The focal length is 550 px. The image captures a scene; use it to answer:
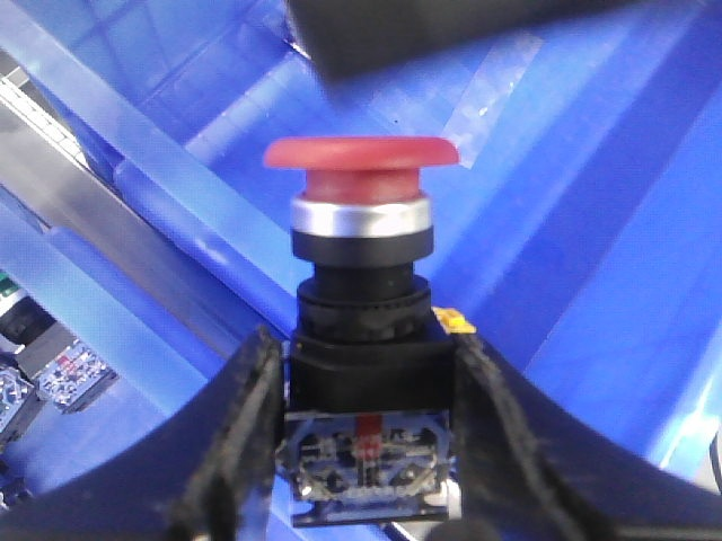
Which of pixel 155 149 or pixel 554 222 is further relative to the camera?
pixel 554 222

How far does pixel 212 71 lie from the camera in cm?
37.4

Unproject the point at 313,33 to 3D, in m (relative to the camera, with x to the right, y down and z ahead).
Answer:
(-0.010, -0.042, 0.110)

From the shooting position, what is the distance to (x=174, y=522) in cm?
5.8

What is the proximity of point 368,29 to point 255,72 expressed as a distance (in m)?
0.297

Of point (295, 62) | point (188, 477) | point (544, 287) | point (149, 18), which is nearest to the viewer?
point (188, 477)

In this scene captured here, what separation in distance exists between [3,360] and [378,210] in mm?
265

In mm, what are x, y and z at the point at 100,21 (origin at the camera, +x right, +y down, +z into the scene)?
(-129, -110, 275)

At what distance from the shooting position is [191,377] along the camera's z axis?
166 mm

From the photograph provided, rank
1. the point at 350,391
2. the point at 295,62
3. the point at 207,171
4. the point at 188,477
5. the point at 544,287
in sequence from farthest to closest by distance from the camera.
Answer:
the point at 295,62 > the point at 544,287 > the point at 207,171 > the point at 350,391 > the point at 188,477

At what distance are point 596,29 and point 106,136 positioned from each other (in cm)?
37.3

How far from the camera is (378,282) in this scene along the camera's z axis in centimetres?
10.5

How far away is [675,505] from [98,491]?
64mm

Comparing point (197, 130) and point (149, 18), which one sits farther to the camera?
point (197, 130)

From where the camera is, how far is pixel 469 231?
35.9 centimetres

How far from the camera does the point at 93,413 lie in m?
0.304

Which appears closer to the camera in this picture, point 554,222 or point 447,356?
point 447,356

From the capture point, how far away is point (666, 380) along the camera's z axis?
19.7cm

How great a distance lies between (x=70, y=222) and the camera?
0.318 m

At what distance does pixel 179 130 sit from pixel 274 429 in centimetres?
29.6

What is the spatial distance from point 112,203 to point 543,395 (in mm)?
296

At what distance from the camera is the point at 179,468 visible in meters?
0.068

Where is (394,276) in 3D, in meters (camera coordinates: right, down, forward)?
(0.006, 0.006, 0.106)
